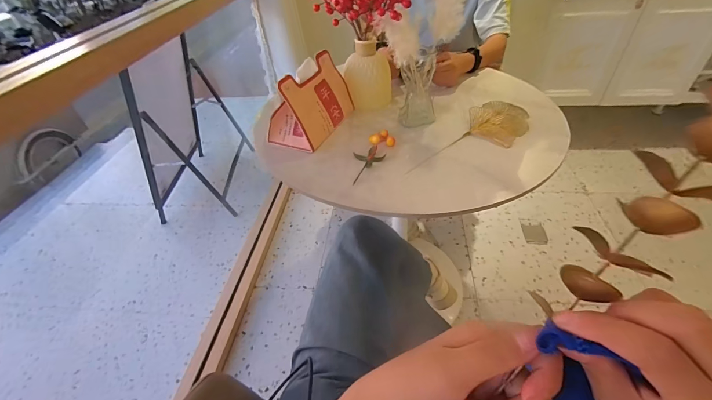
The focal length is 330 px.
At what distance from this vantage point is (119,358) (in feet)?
3.703

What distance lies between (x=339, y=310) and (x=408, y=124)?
0.415m

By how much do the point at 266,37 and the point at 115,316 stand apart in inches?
48.12

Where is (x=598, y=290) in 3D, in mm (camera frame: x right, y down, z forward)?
(124, 46, 168)

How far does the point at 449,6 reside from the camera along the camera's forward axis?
547mm

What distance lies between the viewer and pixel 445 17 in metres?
0.556

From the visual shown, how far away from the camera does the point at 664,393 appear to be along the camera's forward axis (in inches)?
5.81

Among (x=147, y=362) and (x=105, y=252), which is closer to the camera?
(x=147, y=362)

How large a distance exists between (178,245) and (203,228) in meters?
0.127

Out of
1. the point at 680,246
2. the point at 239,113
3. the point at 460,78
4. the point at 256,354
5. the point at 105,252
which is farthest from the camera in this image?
the point at 239,113

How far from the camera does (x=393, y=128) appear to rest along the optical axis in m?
0.710

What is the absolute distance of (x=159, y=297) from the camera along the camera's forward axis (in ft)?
4.230

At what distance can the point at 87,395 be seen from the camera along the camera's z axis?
3.391 ft

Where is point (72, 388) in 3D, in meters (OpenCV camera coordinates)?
(-0.909, 0.606, 1.051)

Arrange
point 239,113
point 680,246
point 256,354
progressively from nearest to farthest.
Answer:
point 256,354 < point 680,246 < point 239,113

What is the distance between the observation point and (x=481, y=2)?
1.003m

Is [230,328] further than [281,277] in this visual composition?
No

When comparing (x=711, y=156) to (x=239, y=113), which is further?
(x=239, y=113)

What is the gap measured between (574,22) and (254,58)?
153.7cm

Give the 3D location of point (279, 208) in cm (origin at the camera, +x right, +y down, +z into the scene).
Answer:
(-36.0, 4.0, 154.6)

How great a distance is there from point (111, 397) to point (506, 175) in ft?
4.280

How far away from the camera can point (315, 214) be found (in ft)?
5.094

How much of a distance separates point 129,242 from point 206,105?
95.1 cm
